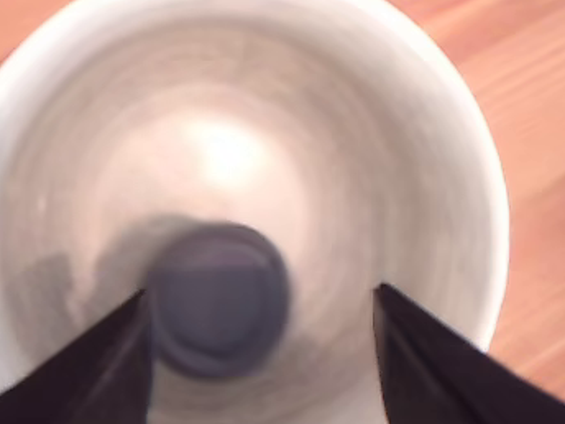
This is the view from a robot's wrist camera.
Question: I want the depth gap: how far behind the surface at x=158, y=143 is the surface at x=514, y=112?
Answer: about 3.7 cm

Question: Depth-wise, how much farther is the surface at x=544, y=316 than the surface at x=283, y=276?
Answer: about 3.7 cm

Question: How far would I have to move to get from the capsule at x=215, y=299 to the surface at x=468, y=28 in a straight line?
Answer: about 10.7 cm

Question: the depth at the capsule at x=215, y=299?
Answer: about 18.8 cm

